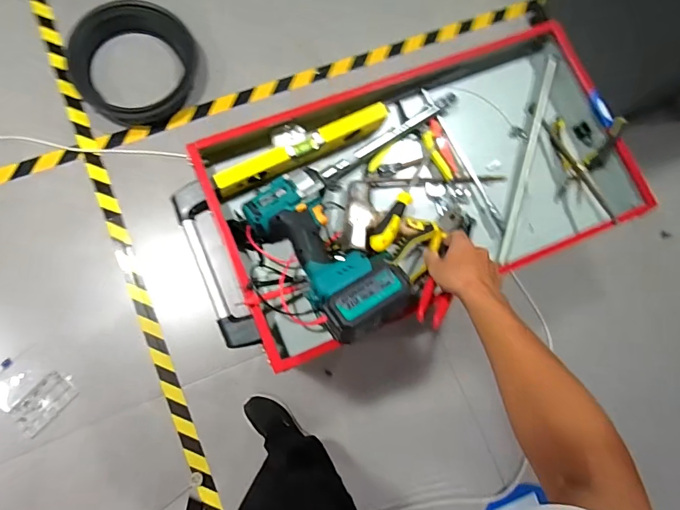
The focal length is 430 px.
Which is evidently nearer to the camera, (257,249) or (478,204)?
(257,249)

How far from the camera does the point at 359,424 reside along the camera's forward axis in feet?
4.24

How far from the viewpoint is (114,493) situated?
1.12 metres

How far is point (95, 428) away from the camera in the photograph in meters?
1.16

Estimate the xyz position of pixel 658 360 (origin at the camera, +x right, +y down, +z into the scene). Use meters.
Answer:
(1.136, 0.378, 1.661)

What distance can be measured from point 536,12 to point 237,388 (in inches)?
64.27

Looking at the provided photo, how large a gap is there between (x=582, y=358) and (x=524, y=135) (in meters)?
1.16

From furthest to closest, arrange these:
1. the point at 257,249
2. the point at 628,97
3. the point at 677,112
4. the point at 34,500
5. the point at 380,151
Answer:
the point at 677,112 > the point at 628,97 > the point at 34,500 > the point at 380,151 > the point at 257,249

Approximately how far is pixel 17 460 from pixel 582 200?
1.49 metres

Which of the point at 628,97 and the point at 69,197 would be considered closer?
the point at 69,197

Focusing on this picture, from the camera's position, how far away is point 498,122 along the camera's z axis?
0.77m

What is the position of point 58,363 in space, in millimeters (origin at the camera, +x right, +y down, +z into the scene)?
(-798, 307, 1154)

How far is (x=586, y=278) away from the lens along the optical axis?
152.8 cm

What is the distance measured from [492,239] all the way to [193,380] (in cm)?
91.5

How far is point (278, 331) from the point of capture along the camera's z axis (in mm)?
641

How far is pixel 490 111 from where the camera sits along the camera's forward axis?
0.77 meters

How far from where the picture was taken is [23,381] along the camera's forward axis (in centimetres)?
111.9

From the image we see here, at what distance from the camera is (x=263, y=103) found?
140.1cm

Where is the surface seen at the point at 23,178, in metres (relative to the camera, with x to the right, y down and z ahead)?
(-0.962, -0.232, 1.229)

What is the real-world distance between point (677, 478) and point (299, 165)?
174.0cm

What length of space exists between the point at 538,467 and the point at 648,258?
1514 mm

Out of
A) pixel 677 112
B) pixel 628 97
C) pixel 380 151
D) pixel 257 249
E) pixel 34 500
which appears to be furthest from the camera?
pixel 677 112

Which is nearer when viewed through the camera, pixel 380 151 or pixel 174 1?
pixel 380 151
